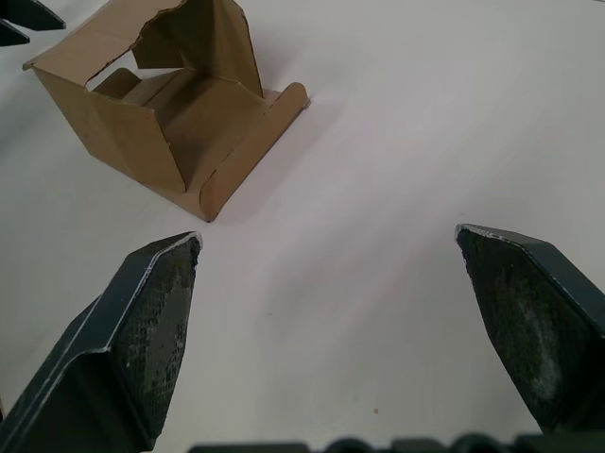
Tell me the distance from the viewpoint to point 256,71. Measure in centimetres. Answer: 23.4 cm
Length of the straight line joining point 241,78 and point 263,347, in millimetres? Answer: 178 mm
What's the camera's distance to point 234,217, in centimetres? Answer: 20.1 cm
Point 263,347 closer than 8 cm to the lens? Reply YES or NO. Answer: NO
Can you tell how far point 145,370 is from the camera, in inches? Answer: 2.6 in
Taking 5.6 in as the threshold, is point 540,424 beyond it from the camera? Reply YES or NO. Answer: NO
